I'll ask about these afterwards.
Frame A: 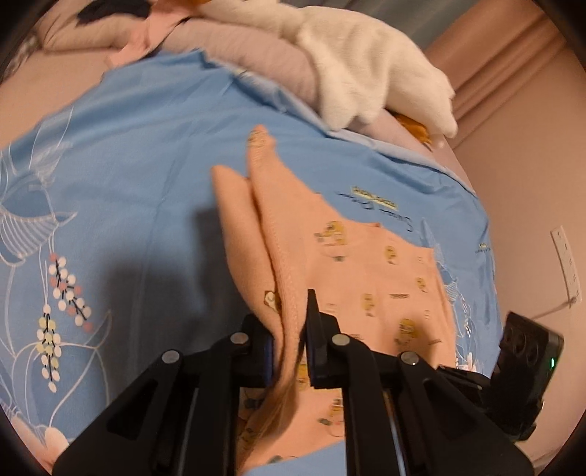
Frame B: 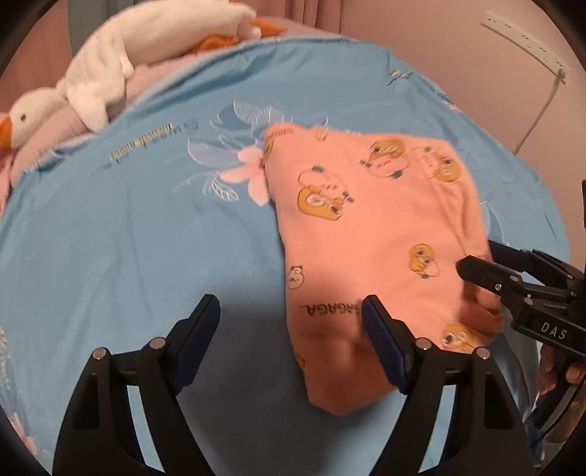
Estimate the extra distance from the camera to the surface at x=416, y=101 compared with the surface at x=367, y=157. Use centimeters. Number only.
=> 18.4
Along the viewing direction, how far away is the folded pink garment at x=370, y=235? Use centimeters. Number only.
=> 14.1
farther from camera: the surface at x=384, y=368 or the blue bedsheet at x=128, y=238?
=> blue bedsheet at x=128, y=238
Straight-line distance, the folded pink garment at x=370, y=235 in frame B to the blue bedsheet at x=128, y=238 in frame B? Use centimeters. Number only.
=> 20.2
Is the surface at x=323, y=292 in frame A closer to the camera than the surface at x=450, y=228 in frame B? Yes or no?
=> No
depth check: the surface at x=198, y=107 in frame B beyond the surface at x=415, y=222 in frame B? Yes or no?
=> Yes
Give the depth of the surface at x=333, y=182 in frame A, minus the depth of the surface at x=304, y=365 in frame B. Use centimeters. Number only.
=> 17.3
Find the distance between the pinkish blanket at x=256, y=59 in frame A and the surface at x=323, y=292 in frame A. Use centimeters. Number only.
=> 35.0
